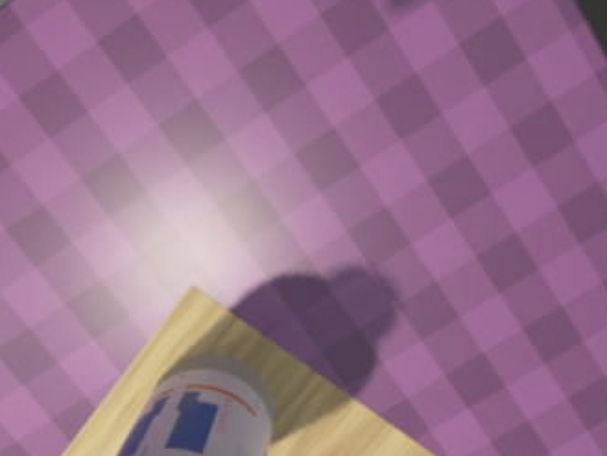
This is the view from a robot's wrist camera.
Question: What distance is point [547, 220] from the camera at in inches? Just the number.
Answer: 11.2

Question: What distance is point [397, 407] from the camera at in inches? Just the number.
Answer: 12.3

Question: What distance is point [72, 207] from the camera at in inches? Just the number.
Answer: 11.7

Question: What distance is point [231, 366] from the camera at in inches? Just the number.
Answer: 11.9

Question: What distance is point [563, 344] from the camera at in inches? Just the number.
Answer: 11.8

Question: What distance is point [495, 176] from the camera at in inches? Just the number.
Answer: 11.0

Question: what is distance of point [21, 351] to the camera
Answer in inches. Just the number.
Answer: 12.5

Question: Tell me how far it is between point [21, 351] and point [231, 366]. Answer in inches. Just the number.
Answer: 3.9

